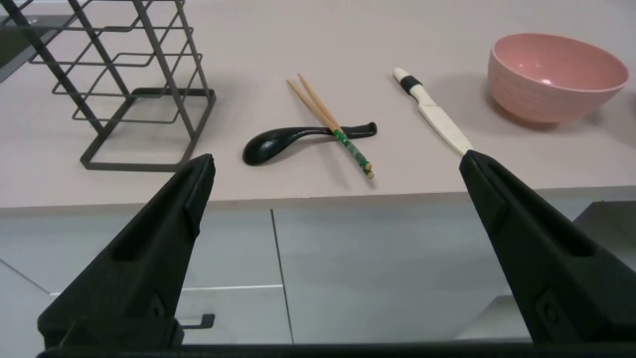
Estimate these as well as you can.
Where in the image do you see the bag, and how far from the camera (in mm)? not in this picture
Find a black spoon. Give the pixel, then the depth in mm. 288,141, 366 mm
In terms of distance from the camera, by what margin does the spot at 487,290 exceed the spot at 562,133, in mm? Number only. 156
